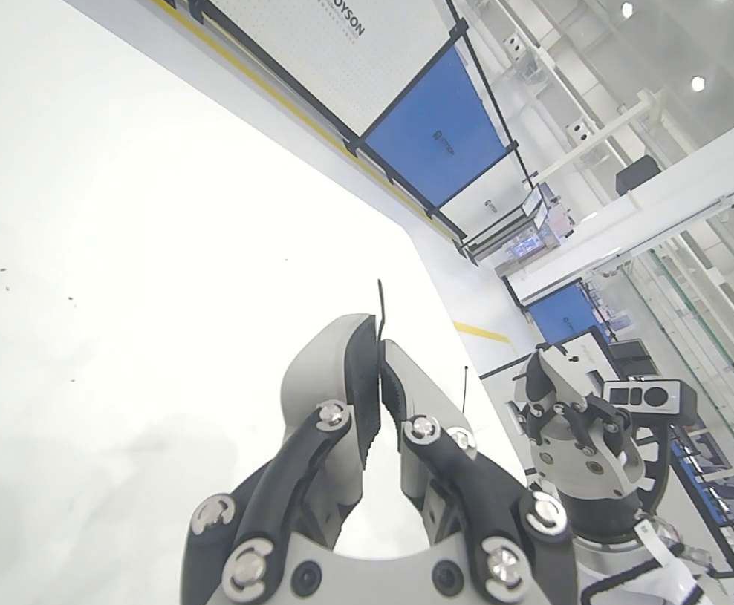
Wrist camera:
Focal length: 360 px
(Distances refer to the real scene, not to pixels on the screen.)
- direct distance the point at (308, 113)–the point at (657, 56): 169 inches
- distance the point at (82, 155) to the point at (515, 47): 233 inches
- depth excess of the point at (82, 155) over the point at (106, 511): 4 inches
